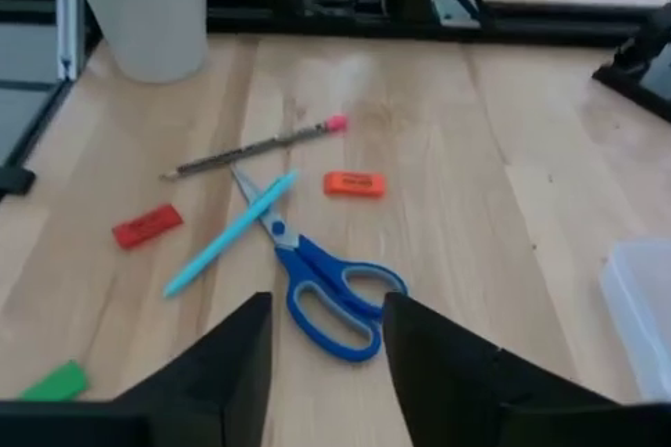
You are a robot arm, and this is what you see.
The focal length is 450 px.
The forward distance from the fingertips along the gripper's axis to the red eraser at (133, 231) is 215 mm.
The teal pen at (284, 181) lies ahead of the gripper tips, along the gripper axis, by 252 mm.
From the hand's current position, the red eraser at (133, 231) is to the left.
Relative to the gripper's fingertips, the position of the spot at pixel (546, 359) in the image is lower.
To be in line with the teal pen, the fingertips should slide 11 mm to the left.
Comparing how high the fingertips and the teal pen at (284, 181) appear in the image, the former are lower.
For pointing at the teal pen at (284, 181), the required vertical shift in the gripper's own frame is down.
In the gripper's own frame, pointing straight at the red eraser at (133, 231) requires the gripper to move down.
